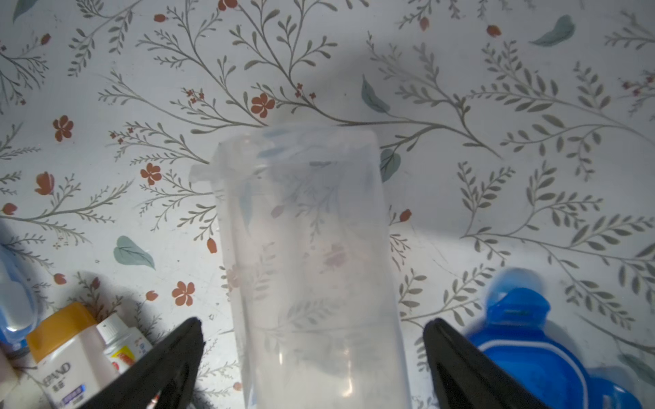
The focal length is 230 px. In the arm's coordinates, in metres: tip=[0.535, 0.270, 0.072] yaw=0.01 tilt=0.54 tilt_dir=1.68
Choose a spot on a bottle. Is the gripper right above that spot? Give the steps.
Bottle: pixel (64, 343)
Spot straight below the gripper: (323, 289)
Gap right in the picture ≈ -0.155 m
Gap up in the picture ≈ -0.028 m
Picture right, in the arm's axes = (cos(yaw), sin(yaw)) = (cos(0.01), sin(0.01)) = (1.000, 0.010)
Picture up, in the arm's axes = (-sin(yaw), cos(yaw)) = (-0.010, 1.000)
Move = gap right · picture right + gap up · picture up = -0.155 · (1.000, 0.010) + (-0.028) · (-0.010, 1.000) = (-0.155, -0.030) m
New position = tip + move = (0.535, 0.270) + (-0.155, -0.030) = (0.380, 0.240) m
Length of the move = √((-0.155)² + (-0.030)²) = 0.158 m
Lined up (within 0.02 m)? 0.158 ≥ 0.02, so no
